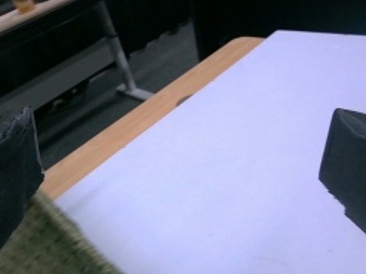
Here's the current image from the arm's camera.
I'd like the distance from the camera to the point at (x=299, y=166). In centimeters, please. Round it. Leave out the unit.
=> 36
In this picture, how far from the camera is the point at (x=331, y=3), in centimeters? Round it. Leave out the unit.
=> 93
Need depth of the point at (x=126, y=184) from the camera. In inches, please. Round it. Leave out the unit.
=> 16
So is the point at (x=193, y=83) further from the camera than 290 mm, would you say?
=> Yes
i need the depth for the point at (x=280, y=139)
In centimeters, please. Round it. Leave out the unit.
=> 40
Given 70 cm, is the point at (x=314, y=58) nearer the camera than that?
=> Yes
